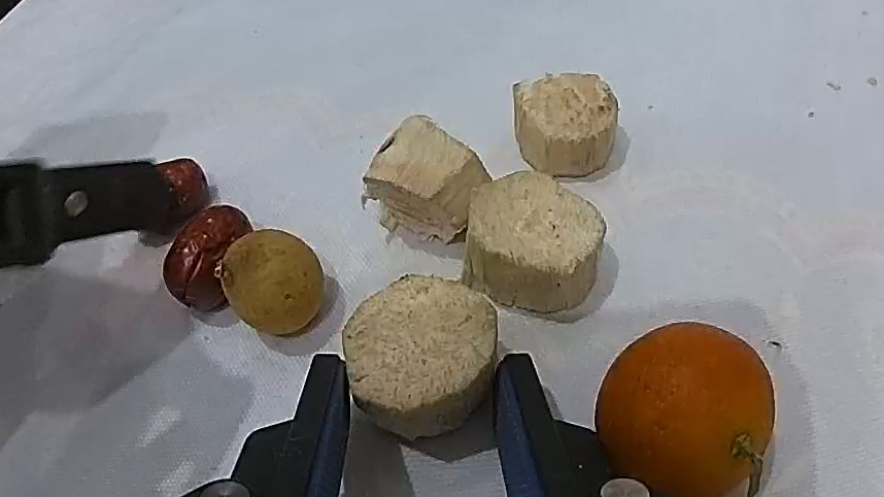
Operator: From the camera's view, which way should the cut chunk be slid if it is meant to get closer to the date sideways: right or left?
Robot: left
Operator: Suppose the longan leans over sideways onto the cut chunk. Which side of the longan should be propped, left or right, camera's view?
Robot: right
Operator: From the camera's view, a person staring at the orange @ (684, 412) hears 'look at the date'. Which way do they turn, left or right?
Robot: left
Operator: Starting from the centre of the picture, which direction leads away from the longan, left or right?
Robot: right
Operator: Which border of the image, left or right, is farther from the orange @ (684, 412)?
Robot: left
